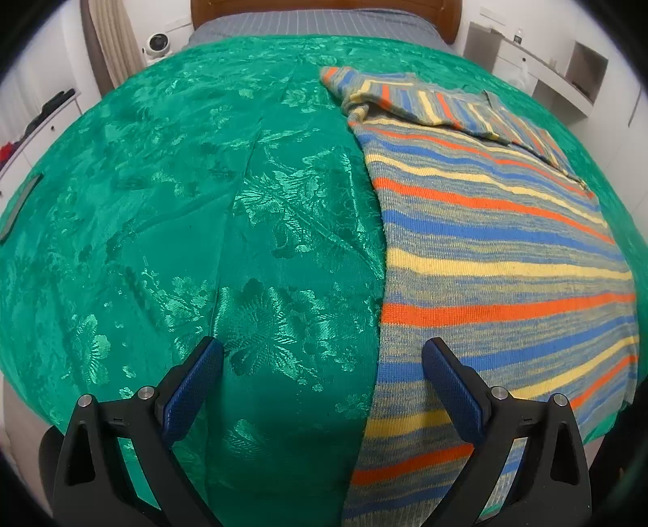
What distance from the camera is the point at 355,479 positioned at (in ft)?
0.259

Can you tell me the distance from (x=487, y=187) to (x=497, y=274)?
77 millimetres

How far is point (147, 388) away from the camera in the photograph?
0.063 metres

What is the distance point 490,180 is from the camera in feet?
0.505

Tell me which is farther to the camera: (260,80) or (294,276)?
(260,80)

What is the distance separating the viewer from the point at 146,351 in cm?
9.4

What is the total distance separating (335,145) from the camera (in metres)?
0.164

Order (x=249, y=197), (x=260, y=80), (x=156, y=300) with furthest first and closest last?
(x=260, y=80) > (x=249, y=197) > (x=156, y=300)

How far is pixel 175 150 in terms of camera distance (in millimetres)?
171

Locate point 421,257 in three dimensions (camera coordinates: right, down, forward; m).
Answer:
(0.050, -0.006, 0.118)

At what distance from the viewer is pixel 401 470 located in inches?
3.15

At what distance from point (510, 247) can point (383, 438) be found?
0.132 meters

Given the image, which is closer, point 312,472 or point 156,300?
point 312,472

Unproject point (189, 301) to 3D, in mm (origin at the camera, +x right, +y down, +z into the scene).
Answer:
(-64, 15, 108)

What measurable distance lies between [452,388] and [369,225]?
0.288 ft

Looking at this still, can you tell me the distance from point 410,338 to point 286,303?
57 mm

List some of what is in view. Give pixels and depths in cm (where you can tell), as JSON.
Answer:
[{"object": "glossy green floral bedspread", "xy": [182, 211], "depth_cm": 13.5}, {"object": "wooden headboard", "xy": [324, 6]}, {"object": "sleeves", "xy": [425, 101], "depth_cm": 23.7}]

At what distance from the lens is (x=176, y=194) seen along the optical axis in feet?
0.464
